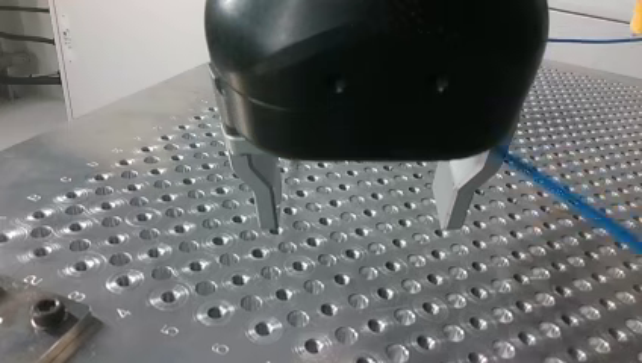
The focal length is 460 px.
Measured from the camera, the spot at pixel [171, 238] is 21.3 cm away.
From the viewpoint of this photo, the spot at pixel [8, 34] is 173.0 cm away.
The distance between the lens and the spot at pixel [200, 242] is 21.4 cm.
